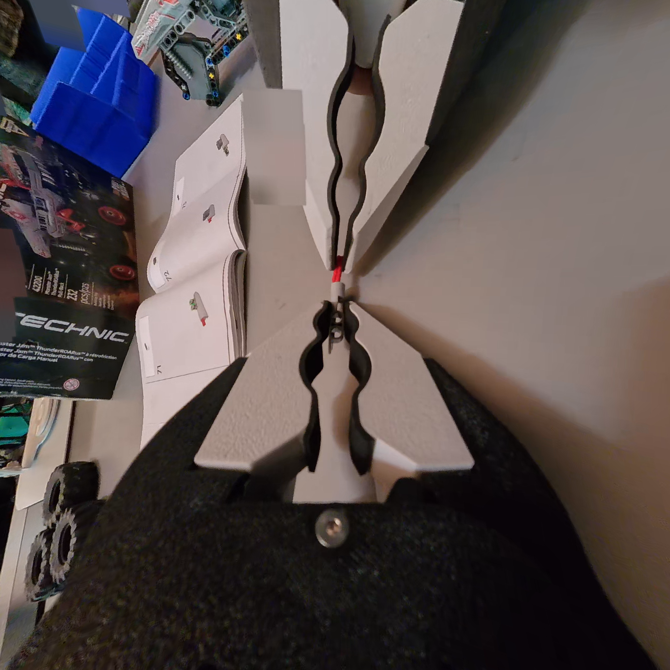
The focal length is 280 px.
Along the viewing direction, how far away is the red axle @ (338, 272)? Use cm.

Around 14.9cm

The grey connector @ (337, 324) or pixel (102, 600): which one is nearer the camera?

Pixel (102, 600)

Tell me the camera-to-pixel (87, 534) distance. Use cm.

Around 22.8cm

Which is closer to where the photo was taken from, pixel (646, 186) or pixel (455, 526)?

Pixel (455, 526)

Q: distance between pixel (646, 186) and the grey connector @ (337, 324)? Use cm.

Around 12.5cm

